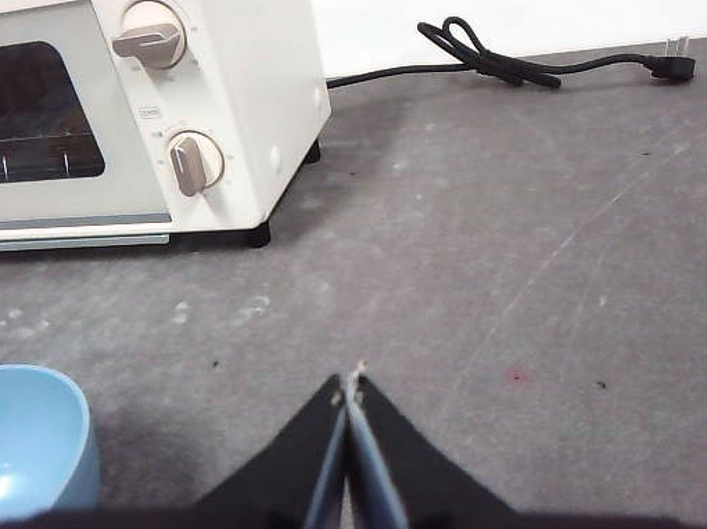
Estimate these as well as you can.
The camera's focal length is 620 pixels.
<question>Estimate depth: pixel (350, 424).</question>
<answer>I'd estimate 11.2 cm.</answer>
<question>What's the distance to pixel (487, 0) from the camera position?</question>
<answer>I'd say 68.6 cm.</answer>
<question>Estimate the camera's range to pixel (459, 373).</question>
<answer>The depth is 30.4 cm.</answer>
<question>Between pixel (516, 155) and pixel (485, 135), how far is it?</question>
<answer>I'd say 5.4 cm.</answer>
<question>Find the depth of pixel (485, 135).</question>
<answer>Roughly 54.6 cm from the viewpoint.</answer>
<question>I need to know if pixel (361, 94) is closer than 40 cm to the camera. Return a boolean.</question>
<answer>False</answer>
